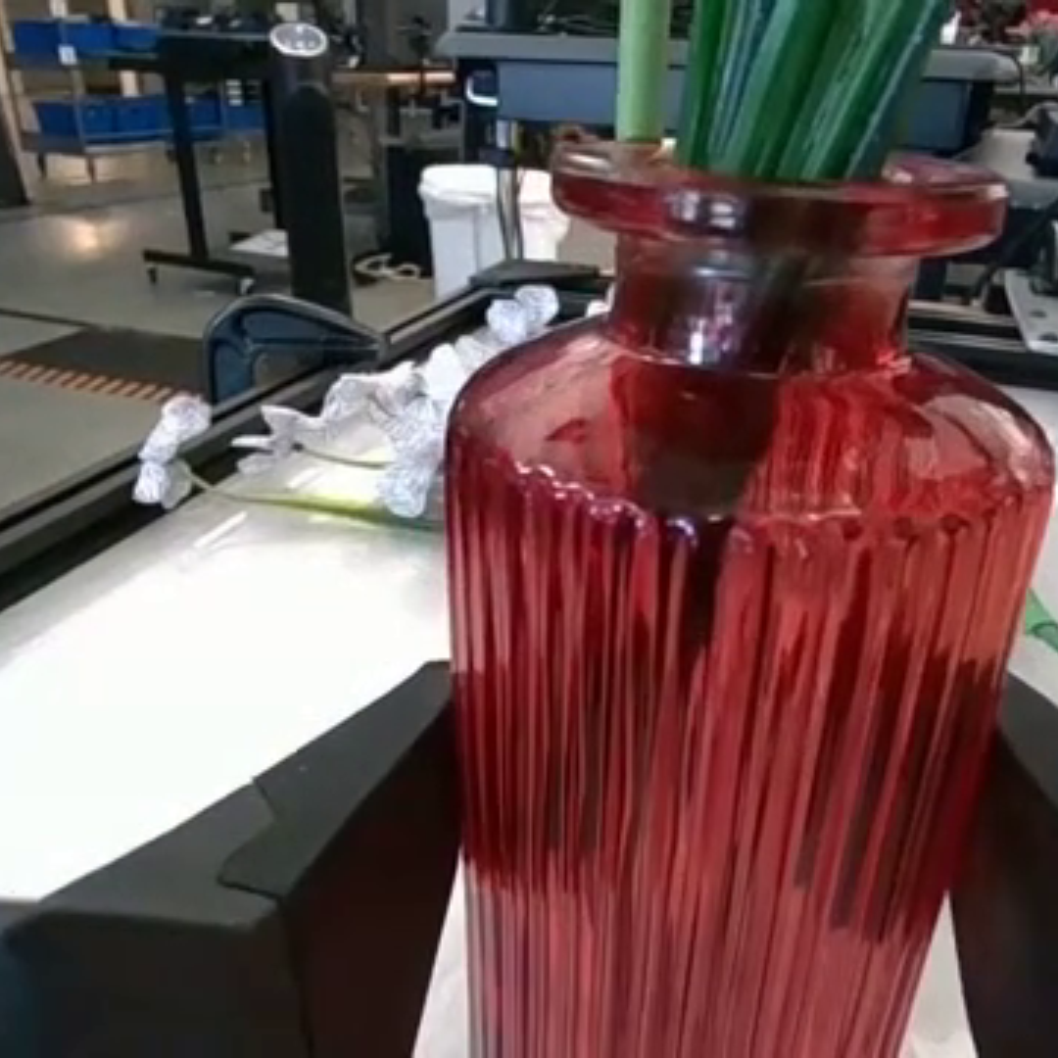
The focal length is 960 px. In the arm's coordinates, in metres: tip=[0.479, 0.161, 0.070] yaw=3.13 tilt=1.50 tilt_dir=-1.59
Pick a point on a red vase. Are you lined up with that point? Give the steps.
Red vase: at (733, 589)
Going straight down, the gripper lands: below the image
Error right in the image ≈ -0.001 m
Error up in the image ≈ -0.032 m, ignoring height (the point only appears above the landing spot because of the viewpoint)
Image right, in the arm's axes = (cos(yaw), sin(yaw)) = (cos(3.13), sin(3.13)) = (-1.000, 0.012)
Image up, in the arm's axes = (-sin(yaw), cos(yaw)) = (-0.012, -1.000)
Move = error right * image right + error up * image up = -0.001 * (-1.000, 0.012) + (-0.032) * (-0.012, -1.000) = (0.001, 0.032) m
Target = tip + move = (0.479, 0.161) + (0.001, 0.032) = (0.480, 0.193) m
Distance to move = sqrt(0.001^2 + 0.032^2) = 0.032 m
Lined up (within 0.02 m)? 0.032 >= 0.02, so no
